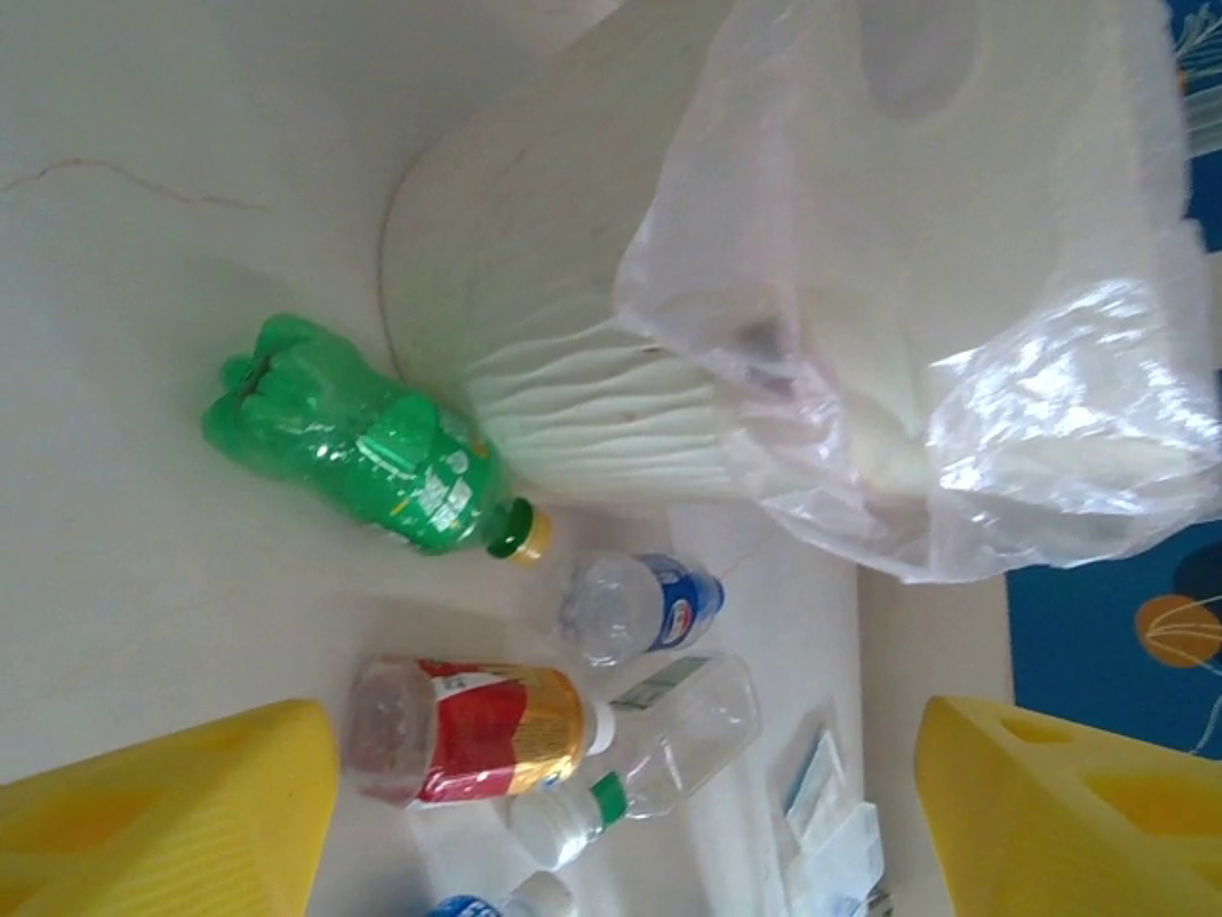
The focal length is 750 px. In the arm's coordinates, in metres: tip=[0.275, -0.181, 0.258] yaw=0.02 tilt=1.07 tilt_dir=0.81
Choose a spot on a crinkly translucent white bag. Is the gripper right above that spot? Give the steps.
Crinkly translucent white bag: at (917, 383)
Spot straight below the gripper: (35, 677)
Offset right in the image: about 0.119 m
Offset up in the image: about 0.076 m
Image right, in the arm's axes = (cos(yaw), sin(yaw)) = (cos(0.02), sin(0.02)) = (1.000, 0.020)
Image up, in the arm's axes = (-sin(yaw), cos(yaw)) = (-0.020, 1.000)
Move = offset right * image right + offset up * image up = 0.119 * (1.000, 0.020) + 0.076 * (-0.020, 1.000) = (0.117, 0.078) m
Target = tip + move = (0.275, -0.181) + (0.117, 0.078) = (0.392, -0.103) m
Length of the move = sqrt(0.117^2 + 0.078^2) = 0.141 m
Lined up (within 0.02 m)? 0.141 >= 0.02, so no
